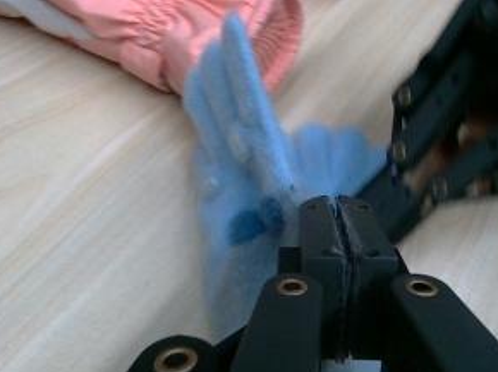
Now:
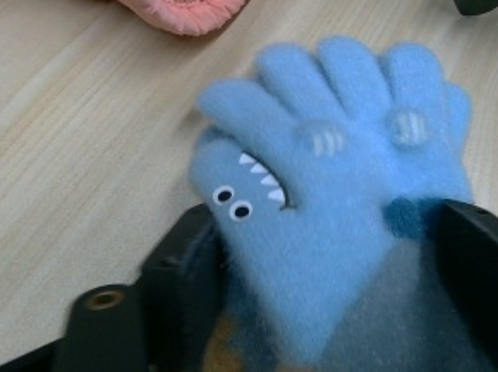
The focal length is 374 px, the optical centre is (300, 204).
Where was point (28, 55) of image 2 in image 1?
[113, 123]
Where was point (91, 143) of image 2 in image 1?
[152, 185]
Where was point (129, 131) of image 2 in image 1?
[178, 179]
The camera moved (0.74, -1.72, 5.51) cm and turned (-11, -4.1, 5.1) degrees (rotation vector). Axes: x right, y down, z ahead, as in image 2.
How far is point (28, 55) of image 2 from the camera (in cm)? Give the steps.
Match in image 1: (113, 123)
Lens distortion: small
With the camera's turn undone = (113, 123) rotated by (11, 4.1, -5.1) degrees = (126, 65)
Parallax in x = 126 - 28 = 98 px
Pixels from centre = 126 - 300 = -174 px
Depth = (focal length * move right - pixels from centre * move ahead) / parallax = (374 * 0.74 - (-174) * 5.51) / 98 = (276.76 - (-958.74)) / 98 = 1235.5 / 98 = 12.6 cm
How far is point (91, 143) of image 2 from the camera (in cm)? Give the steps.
Match in image 1: (152, 185)
Lens distortion: small
With the camera's turn undone = (152, 185) rotated by (11, 4.1, -5.1) degrees = (175, 125)
Parallax in x = 175 - 91 = 84 px
Pixels from centre = 175 - 300 = -125 px
Depth = (focal length * move right - pixels from centre * move ahead) / parallax = (374 * 0.74 - (-125) * 5.51) / 84 = (276.76 - (-688.75)) / 84 = 965.51 / 84 = 11.5 cm
